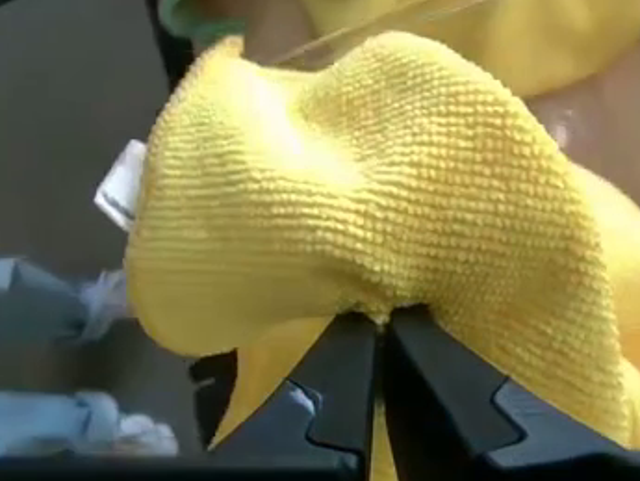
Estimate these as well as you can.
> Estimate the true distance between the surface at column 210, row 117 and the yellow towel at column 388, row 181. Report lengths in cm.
About 3.7 cm, straight-line.
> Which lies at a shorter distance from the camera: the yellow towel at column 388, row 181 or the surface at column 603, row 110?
Closer: the yellow towel at column 388, row 181
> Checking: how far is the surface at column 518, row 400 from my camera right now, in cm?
The depth is 6.9 cm.
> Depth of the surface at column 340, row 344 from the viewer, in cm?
It's 8.5 cm away.
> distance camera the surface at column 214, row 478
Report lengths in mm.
33 mm.
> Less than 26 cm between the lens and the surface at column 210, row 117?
Yep
